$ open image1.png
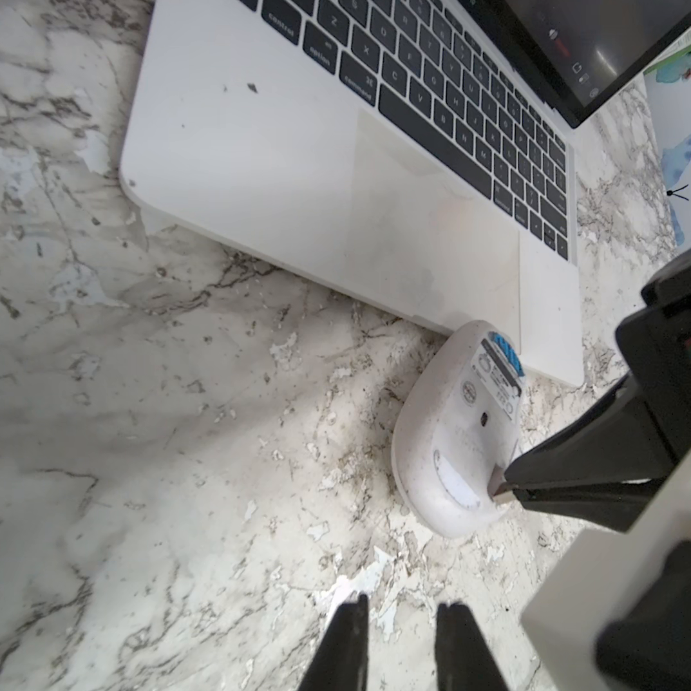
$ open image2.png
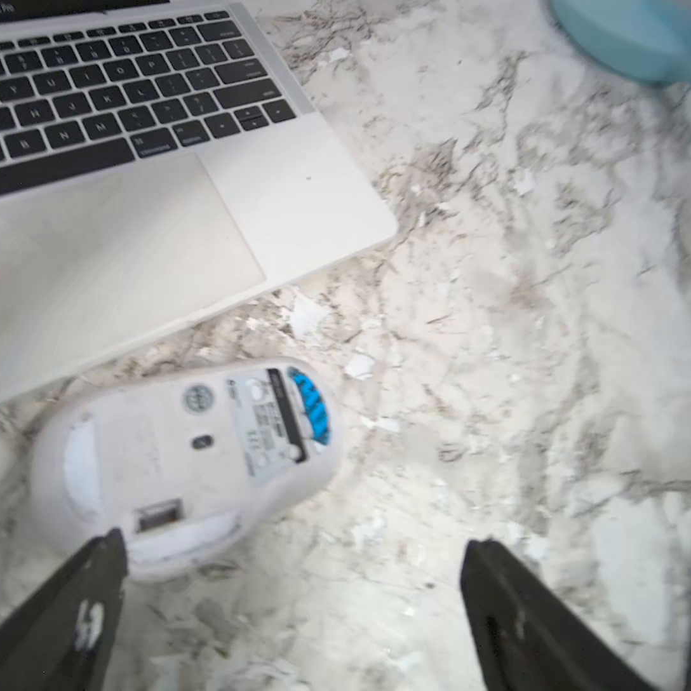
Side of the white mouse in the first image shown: right.
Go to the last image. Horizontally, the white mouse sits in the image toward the left.
